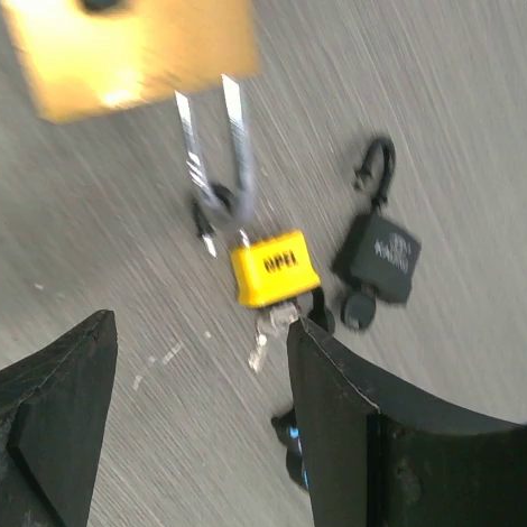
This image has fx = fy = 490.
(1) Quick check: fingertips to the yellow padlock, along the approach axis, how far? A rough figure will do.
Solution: ~4 inches
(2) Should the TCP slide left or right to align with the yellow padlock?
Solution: Right
